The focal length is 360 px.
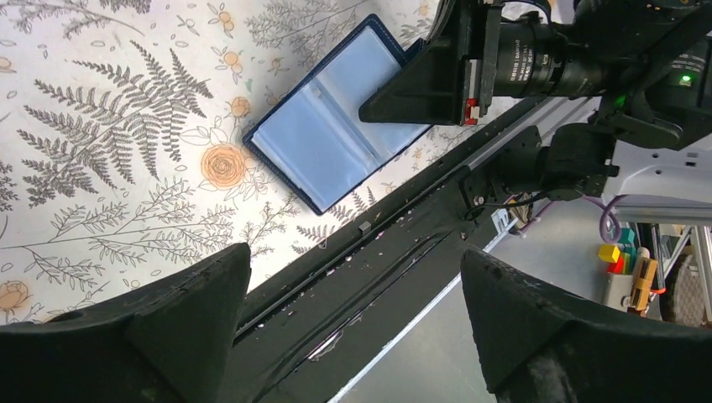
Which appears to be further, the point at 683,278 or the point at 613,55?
the point at 683,278

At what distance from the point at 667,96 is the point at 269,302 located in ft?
1.235

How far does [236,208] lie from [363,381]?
9.61 inches

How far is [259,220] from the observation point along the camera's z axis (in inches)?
13.61

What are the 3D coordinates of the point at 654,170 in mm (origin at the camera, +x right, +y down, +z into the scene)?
(319, -38, 383)

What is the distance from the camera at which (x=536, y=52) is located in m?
0.273

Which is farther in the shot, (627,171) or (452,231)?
(452,231)

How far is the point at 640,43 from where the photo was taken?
9.36 inches

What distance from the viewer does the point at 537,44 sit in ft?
0.895

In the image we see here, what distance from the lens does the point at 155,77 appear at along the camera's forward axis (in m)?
0.296

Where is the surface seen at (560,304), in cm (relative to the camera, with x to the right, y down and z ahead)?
(4.7, 2.3, 8.4)

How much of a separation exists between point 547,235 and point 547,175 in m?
0.208

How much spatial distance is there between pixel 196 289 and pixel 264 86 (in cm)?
28.7

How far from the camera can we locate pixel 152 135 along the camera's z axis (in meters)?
0.296

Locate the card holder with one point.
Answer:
(334, 126)

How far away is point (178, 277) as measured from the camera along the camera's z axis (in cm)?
10.3

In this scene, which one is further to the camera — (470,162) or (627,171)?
(470,162)

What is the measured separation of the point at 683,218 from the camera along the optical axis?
0.635 m
